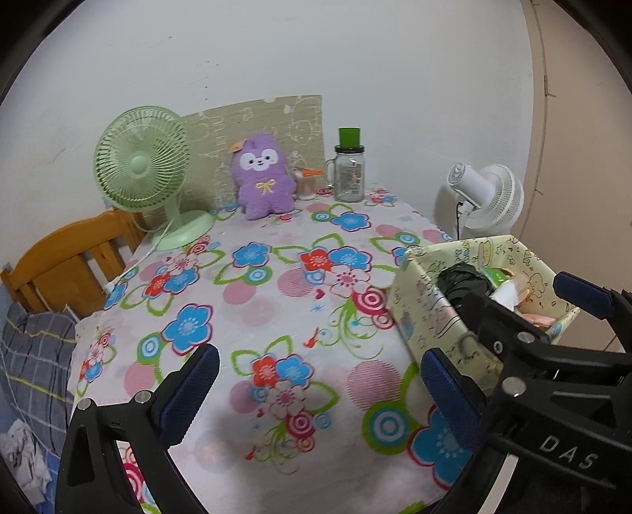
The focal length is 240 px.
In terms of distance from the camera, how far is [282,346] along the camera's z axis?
10.86 inches

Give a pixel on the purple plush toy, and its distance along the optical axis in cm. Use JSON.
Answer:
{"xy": [265, 178], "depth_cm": 51.5}

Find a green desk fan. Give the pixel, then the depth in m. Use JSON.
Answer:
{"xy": [146, 174], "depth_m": 0.334}

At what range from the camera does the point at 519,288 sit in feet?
0.67

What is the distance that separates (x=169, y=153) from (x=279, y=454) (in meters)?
0.48

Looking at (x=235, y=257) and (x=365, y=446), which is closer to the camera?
(x=365, y=446)

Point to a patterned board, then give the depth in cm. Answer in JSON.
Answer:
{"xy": [300, 115], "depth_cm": 54.7}

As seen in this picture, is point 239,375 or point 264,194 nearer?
point 239,375

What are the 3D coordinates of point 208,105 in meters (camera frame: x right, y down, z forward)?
(-0.281, -0.436, 0.459)

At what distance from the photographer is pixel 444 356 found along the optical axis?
96mm

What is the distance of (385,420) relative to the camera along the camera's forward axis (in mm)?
198

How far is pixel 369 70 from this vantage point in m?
0.50

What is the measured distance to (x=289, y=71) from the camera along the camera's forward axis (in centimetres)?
46.1

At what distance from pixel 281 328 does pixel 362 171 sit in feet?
1.43

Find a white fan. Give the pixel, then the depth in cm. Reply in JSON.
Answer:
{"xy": [486, 198], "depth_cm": 63.3}

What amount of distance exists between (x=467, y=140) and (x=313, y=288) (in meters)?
0.86

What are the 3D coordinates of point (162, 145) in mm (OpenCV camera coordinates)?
(-281, -235, 324)

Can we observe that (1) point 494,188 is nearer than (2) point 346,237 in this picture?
No

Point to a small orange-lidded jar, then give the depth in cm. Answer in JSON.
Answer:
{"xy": [306, 184], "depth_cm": 58.9}

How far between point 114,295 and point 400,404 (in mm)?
522

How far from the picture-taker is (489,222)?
0.63 meters

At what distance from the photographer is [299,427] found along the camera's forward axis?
7.84 inches
